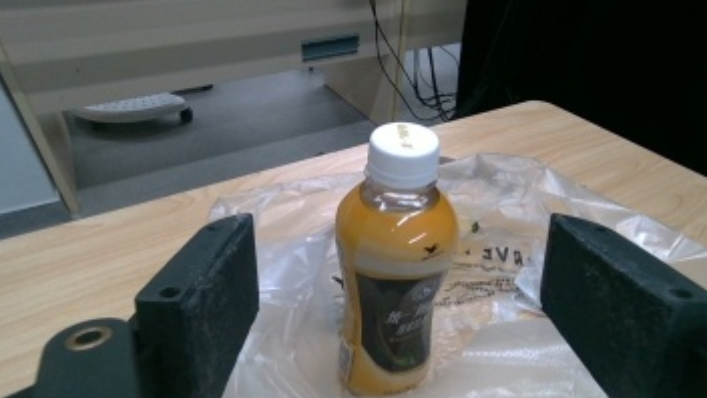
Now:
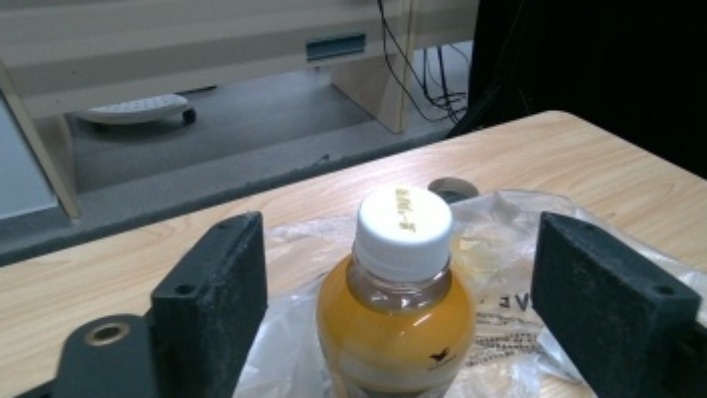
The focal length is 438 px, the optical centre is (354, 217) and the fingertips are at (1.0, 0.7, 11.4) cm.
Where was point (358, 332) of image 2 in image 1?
[369, 232]
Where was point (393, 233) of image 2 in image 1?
[397, 150]
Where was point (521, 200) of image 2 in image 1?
[500, 161]
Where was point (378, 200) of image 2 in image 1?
[385, 132]
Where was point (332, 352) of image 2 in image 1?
[348, 255]
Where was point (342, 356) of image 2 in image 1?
[356, 256]
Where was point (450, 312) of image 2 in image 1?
[439, 217]
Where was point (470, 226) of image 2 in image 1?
[457, 183]
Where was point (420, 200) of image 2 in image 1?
[416, 130]
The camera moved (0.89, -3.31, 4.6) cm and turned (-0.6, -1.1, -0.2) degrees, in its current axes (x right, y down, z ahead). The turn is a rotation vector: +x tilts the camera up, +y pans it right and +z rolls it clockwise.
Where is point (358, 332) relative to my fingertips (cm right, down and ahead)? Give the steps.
Same point in image 1: (369, 232)
Lens distortion: small
Corrected for the turn = (369, 232) rotated by (0.6, 1.1, 0.2) degrees = (377, 227)
Disparity in y = 227 - 332 = -105 px
Pixels from centre = 227 - 217 = 10 px
Depth = (focal length * move down - pixels from centre * move ahead) / disparity = (438 * (-3.31) - 10 * 4.6) / (-105) = (-1449.78 - 46) / (-105) = -1495.78 / (-105) = 14.2 cm
Right of the camera = (x - centre x) * depth / focal length = (358 - 354) * 14.2 / 438 = 0.1 cm
Down from the camera = (y - centre y) * depth / focal length = (332 - 217) * 14.2 / 438 = 3.7 cm
From the fingertips = (right, down, depth) - fingertips = (0.1, 3.7, 14.2) - (1.0, 0.7, 11.4) = (-0.9, 3.0, 2.8) cm
If I closed now, would that point be between the fingertips? no
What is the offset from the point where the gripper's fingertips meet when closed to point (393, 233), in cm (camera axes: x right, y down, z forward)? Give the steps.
Same point in image 1: (397, 150)
Lens distortion: small
Corrected for the turn = (397, 150) rotated by (0.6, 1.1, 0.2) degrees = (406, 145)
Disparity in y = 145 - 233 = -88 px
Pixels from centre = 145 - 217 = -72 px
Depth = (focal length * move down - pixels from centre * move ahead) / disparity = (438 * (-3.31) - (-72) * 4.6) / (-88) = (-1449.78 - (-331.2)) / (-88) = -1118.58 / (-88) = 12.7 cm
Right of the camera = (x - centre x) * depth / focal length = (393 - 354) * 12.7 / 438 = 1.1 cm
Down from the camera = (y - centre y) * depth / focal length = (233 - 217) * 12.7 / 438 = 0.5 cm
From the fingertips = (right, down, depth) - fingertips = (1.1, 0.5, 12.7) - (1.0, 0.7, 11.4) = (0.1, -0.2, 1.3) cm
If I closed now, would that point be between the fingertips? maybe
